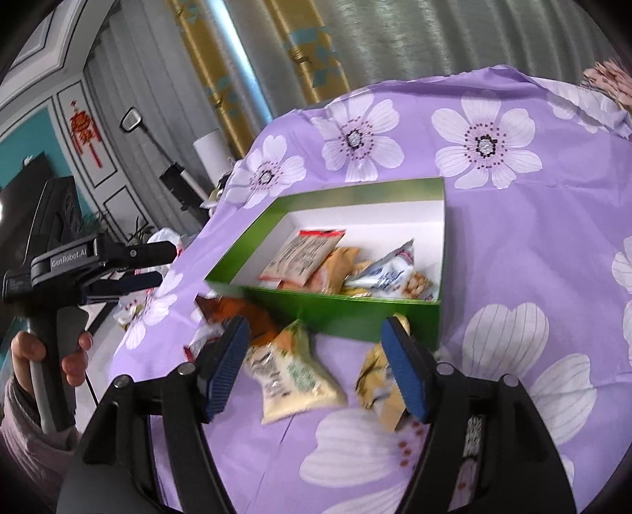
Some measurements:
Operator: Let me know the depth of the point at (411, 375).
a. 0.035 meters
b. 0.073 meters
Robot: b
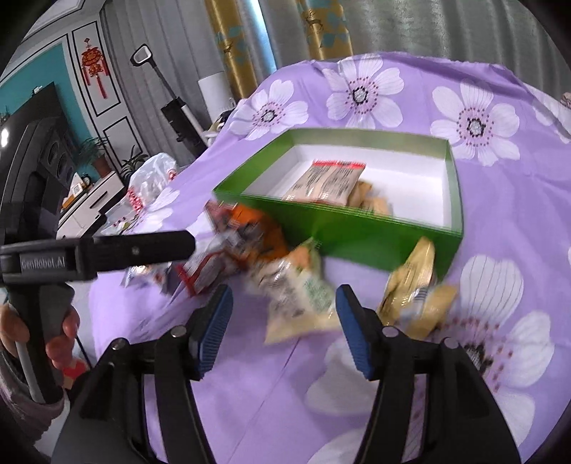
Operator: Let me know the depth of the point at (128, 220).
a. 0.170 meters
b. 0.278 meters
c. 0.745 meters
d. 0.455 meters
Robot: c
